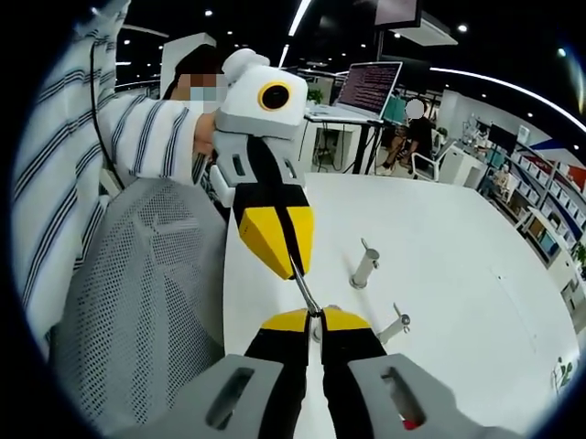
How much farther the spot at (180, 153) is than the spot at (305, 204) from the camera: 29 mm.
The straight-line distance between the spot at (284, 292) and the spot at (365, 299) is 113 mm.
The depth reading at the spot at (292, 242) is 124 mm.
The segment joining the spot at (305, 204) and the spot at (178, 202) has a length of 208 mm.
